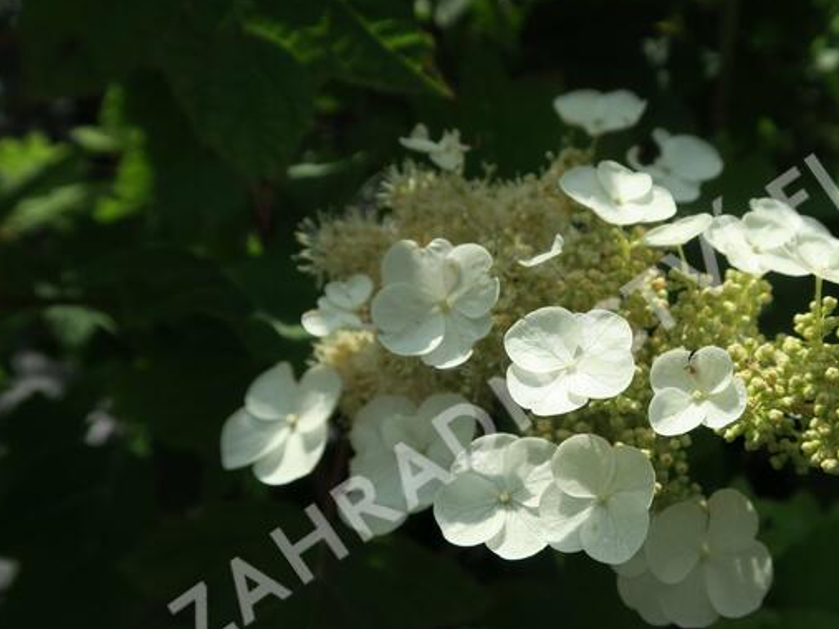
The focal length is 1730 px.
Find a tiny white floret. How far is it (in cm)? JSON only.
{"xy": [598, 499], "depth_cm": 43.8}
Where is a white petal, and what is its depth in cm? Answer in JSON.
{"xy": [675, 542], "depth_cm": 45.9}
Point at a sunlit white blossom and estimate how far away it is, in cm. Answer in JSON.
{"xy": [709, 560], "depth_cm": 46.7}
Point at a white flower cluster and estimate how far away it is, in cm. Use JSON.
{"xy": [580, 374], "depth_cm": 43.6}
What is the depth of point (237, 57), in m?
0.572
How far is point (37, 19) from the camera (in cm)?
61.3
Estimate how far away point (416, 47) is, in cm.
56.1
